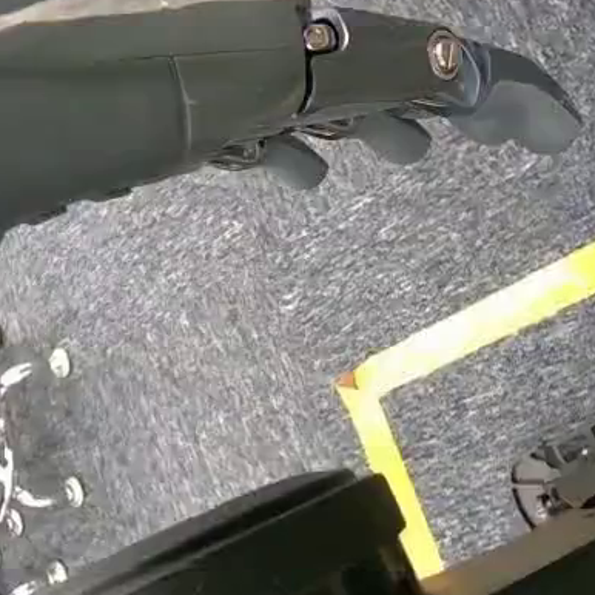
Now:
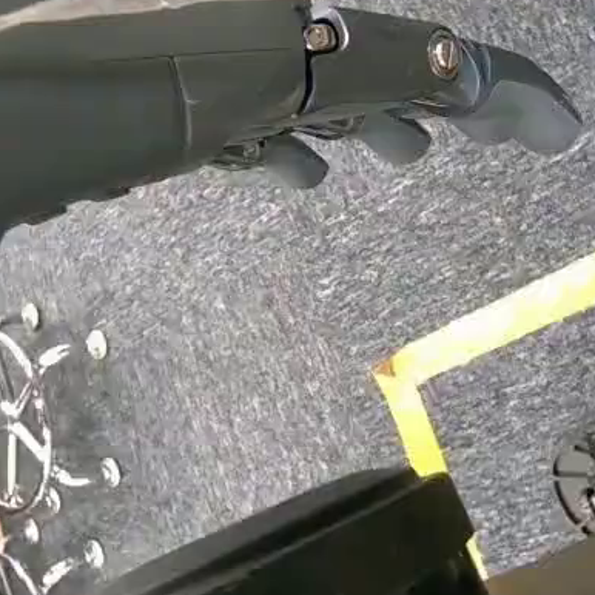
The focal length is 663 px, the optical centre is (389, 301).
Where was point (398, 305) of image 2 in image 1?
[360, 320]
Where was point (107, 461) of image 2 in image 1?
[70, 481]
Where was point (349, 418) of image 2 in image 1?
[313, 432]
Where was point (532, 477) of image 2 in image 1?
[492, 485]
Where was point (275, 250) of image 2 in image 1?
[238, 267]
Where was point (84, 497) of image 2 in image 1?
[46, 517]
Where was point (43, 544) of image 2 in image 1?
[5, 568]
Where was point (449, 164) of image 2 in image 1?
[407, 181]
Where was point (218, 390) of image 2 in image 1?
[182, 406]
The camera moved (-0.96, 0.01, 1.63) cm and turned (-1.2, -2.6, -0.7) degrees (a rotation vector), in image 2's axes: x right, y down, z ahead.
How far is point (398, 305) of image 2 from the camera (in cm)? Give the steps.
Match in image 1: (360, 320)
Lens distortion: small
Corrected for the turn = (360, 320) rotated by (1.2, 2.6, 0.7) degrees = (390, 306)
Disparity in x = 390 − 398 = -8 px, too small to triangulate
Depth by eye ≈ 71.9 cm
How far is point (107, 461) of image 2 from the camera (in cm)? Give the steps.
Match in image 1: (70, 481)
Lens distortion: small
Corrected for the turn = (70, 481) rotated by (1.2, 2.6, 0.7) degrees = (106, 459)
Disparity in y = 459 − 461 = -2 px, too small to triangulate
Depth by eye ≈ 100.3 cm
